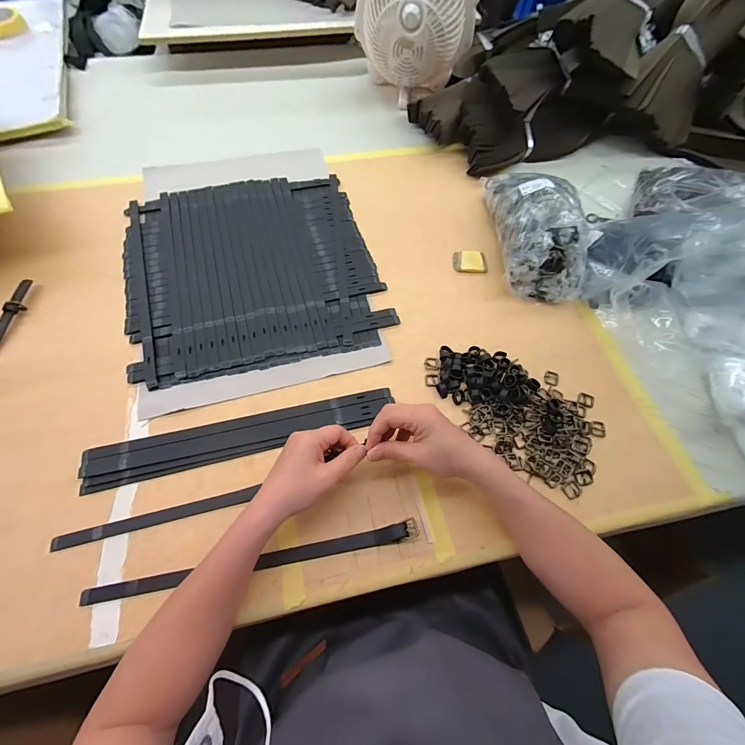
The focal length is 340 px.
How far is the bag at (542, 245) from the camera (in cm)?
58.6
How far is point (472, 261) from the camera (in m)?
0.604
